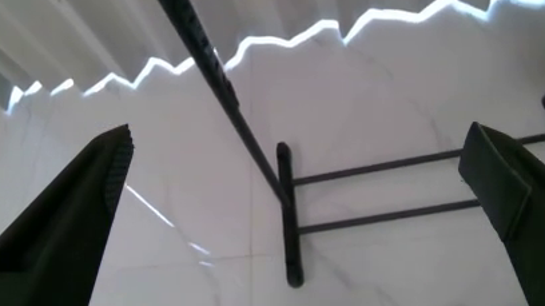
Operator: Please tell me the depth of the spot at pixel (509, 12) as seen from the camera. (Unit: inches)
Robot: 50.4 inches.
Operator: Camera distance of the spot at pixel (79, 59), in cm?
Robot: 146.2 centimetres.
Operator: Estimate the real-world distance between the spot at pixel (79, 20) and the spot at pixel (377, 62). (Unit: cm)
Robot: 92.0 centimetres.
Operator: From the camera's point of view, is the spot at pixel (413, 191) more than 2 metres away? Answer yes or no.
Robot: No.
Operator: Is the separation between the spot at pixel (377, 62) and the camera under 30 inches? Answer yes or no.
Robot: No.
